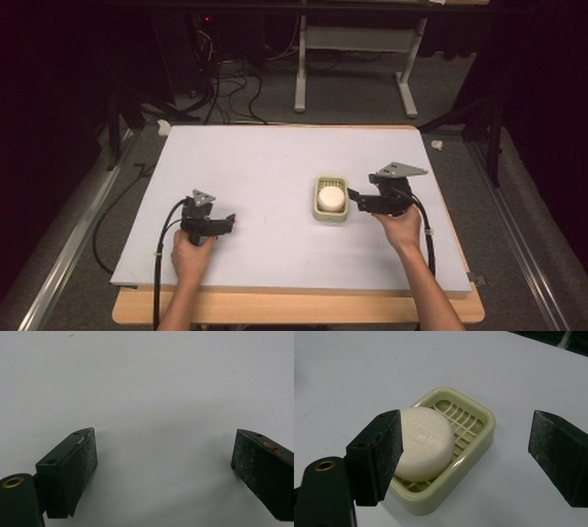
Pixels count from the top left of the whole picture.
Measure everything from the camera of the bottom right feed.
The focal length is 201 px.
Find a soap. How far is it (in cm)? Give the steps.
Pixel: (427, 441)
Opposite edges: (422, 482), (428, 408)
Size in pixels = √((428 − 422)² + (482 − 408)²) = 74 px
True size ≈ 6.5 cm
Depth = focal length × true size ÷ size in pixels = 201 × 6.5 ÷ 74 = 17.7 cm
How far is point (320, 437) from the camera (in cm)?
23.4
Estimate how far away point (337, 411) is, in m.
0.259
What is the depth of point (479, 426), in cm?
21.6
